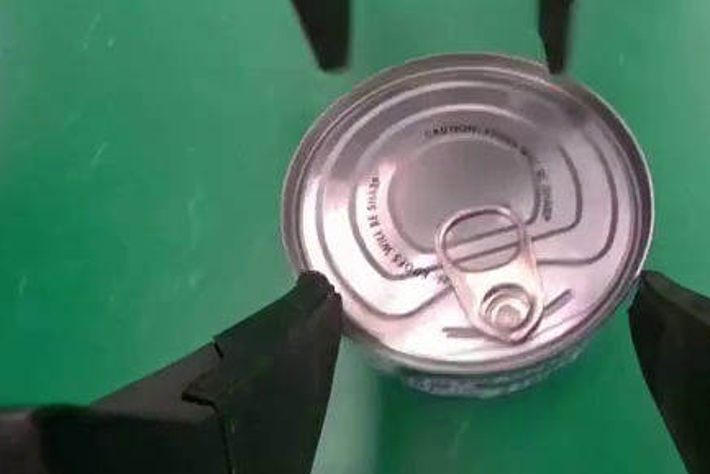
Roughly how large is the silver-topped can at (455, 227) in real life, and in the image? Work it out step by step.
True size ≈ 7.9 cm
Edges: (349, 334), (590, 93)
Apparent size = √((590 - 349)² + (334 - 93)²) = 341 px
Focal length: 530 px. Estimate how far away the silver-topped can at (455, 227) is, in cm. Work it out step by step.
Distance from the camera = focal length × true size / apparent size = 530 × 7.9 / 341 = 12.3 cm
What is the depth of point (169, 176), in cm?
17.1
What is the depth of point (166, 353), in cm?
14.2
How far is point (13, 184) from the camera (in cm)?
17.3
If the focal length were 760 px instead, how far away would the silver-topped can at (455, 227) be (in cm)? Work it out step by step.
Distance from the camera = focal length × true size / apparent size = 760 × 7.9 / 341 = 17.6 cm
